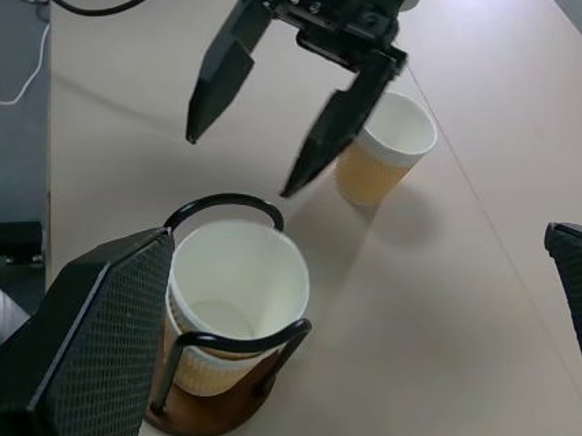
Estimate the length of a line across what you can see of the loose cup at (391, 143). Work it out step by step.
True size ≈ 10.4 cm
Edges: (351, 203), (419, 104)
Size in pixels = √((419 − 351)² + (203 − 104)²) = 120 px
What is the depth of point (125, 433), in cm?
7.8
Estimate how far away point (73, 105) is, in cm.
45.2
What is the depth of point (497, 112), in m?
0.66
